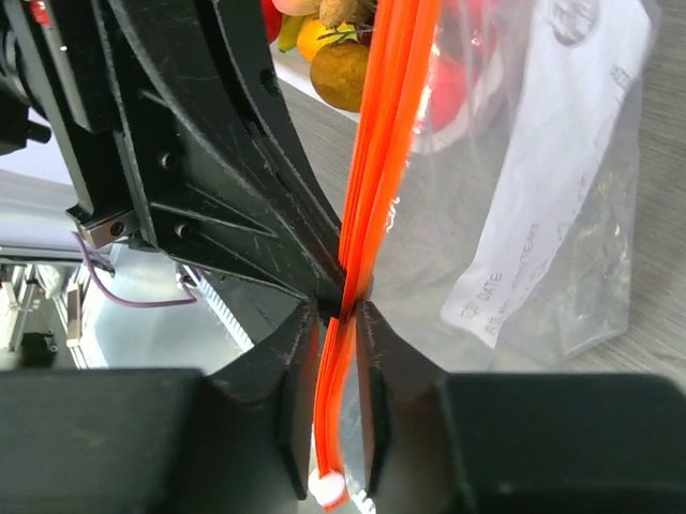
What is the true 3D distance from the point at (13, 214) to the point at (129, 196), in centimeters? 81.4 centimeters
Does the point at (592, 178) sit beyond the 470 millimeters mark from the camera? no
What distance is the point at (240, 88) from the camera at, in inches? 5.2 inches
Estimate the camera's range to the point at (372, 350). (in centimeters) 9.5 centimeters
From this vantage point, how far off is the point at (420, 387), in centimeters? 7.2 centimeters
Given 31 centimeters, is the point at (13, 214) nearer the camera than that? no
